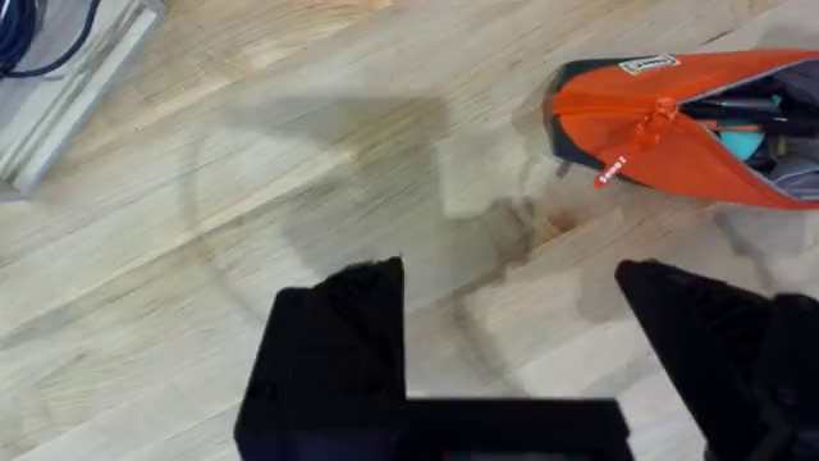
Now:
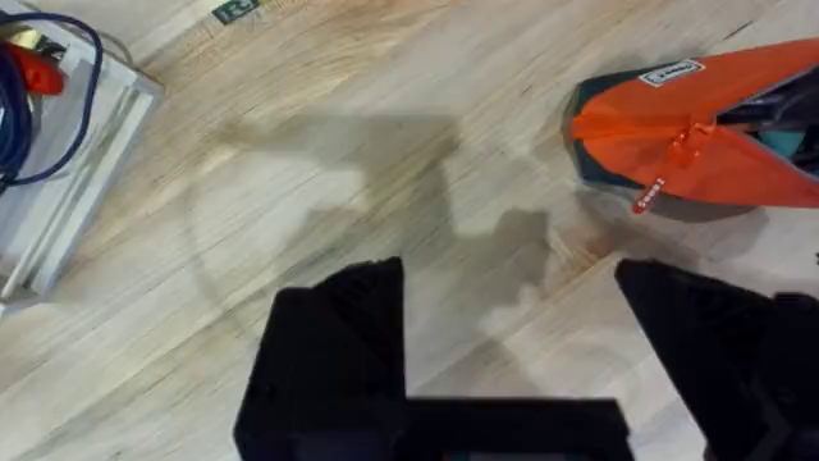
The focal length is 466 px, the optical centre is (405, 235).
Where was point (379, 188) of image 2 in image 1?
[364, 137]
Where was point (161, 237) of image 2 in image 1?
[149, 153]
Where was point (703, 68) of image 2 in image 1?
[677, 63]
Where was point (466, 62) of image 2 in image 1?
[462, 27]
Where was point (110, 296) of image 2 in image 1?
[91, 203]
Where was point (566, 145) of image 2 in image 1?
[544, 121]
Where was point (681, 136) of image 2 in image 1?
[645, 119]
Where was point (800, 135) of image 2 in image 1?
[758, 139]
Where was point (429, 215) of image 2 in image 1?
[408, 169]
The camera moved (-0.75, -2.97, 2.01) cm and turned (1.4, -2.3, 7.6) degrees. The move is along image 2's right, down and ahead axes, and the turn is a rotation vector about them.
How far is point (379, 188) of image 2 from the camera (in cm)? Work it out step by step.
In image 1: (364, 137)
Lens distortion: small
Without the rotation = (364, 137) rotated by (-1.4, 2.3, -7.6) degrees = (371, 154)
Parallax in y = 154 − 188 = -34 px
Pixels from centre = 154 − 235 = -81 px
Depth = (focal length × move down − pixels from centre × move ahead) ÷ parallax = (466 × (-2.97) − (-81) × 2.01) ÷ (-34) = (-1384.02 − (-162.81)) ÷ (-34) = -1221.21 ÷ (-34) = 35.9 cm
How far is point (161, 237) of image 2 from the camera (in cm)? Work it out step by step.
In image 1: (149, 153)
Lens distortion: small
Without the rotation = (149, 153) rotated by (-1.4, 2.3, -7.6) degrees = (166, 199)
Parallax in y = 199 − 237 = -38 px
Pixels from centre = 199 − 235 = -36 px
Depth = (focal length × move down − pixels from centre × move ahead) ÷ parallax = (466 × (-2.97) − (-36) × 2.01) ÷ (-38) = (-1384.02 − (-72.36)) ÷ (-38) = -1311.66 ÷ (-38) = 34.5 cm
